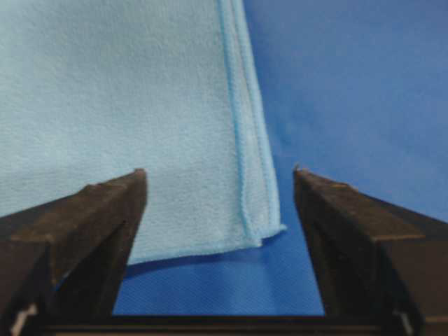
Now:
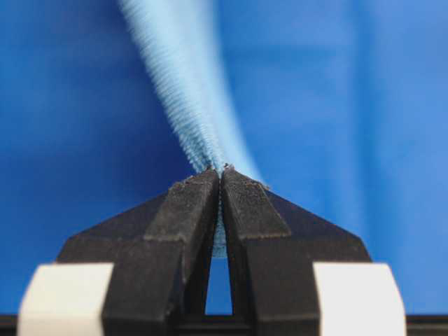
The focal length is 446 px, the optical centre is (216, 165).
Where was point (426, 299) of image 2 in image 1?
out of view
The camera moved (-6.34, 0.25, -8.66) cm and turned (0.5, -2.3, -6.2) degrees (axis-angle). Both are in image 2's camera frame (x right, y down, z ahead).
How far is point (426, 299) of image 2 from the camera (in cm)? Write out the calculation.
In image 1: out of view, so can't triangulate
Estimated depth ≈ 26.5 cm
